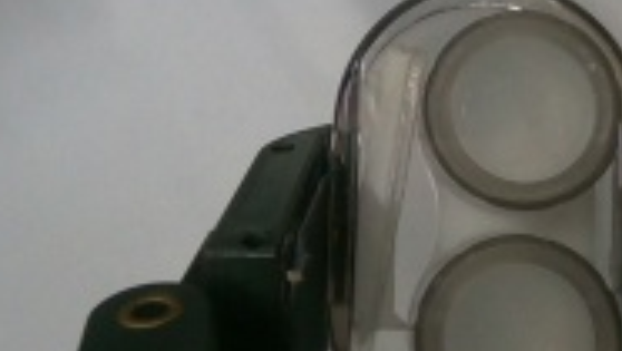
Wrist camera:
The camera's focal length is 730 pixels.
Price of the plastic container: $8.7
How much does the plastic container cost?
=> The plastic container costs $8.7.
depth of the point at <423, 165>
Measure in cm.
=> roughly 8.2 centimetres
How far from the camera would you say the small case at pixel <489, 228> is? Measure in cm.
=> roughly 7.9 centimetres
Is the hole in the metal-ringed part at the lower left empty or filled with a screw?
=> The hole looks empty, with no screw in it.
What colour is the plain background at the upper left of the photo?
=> The background is a pale grey.
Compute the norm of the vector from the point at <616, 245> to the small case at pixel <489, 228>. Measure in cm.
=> roughly 1.5 centimetres
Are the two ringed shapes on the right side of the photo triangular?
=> No, they are round.
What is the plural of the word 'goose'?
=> Geese.
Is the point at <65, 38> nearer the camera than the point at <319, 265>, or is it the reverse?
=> the point at <319, 265>
